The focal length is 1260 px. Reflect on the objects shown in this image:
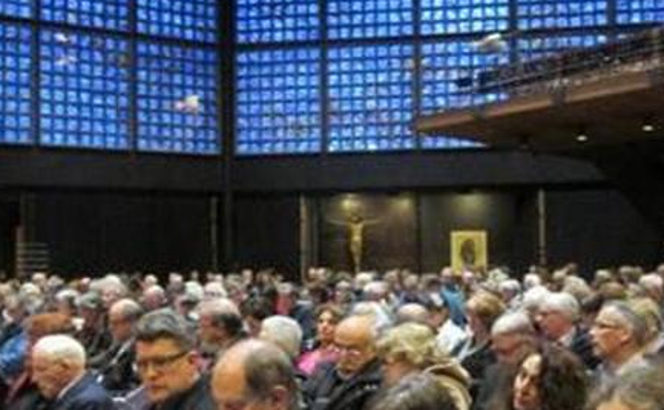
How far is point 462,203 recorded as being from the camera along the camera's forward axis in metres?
25.4

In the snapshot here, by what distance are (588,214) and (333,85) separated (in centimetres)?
569

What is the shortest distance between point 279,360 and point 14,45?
63.2 ft

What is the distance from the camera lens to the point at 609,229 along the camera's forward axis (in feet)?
80.8

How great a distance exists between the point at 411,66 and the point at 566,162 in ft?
11.8

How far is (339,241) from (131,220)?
4339 millimetres

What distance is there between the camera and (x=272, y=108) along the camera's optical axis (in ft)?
84.1

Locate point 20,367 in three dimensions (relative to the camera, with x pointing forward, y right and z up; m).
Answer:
(8.91, -2.19, -1.14)

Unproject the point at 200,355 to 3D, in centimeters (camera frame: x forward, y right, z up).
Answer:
(652, -68, -77)

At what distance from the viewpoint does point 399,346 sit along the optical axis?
5806 mm

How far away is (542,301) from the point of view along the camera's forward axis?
8.47m

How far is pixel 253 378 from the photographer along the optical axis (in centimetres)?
417

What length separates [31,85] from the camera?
22.7 meters

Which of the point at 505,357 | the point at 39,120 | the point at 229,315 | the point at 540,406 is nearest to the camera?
the point at 540,406

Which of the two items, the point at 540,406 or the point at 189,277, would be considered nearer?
the point at 540,406

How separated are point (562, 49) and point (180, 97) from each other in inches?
297

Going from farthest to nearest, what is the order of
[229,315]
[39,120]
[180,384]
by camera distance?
1. [39,120]
2. [229,315]
3. [180,384]

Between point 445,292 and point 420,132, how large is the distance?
8.68 meters

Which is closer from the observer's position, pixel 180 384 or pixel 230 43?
pixel 180 384

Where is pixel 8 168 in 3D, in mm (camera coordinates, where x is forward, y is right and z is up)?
(22206, -5688, 649)

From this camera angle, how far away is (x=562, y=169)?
81.5 feet

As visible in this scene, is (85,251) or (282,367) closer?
(282,367)

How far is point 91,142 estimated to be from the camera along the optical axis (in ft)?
77.2
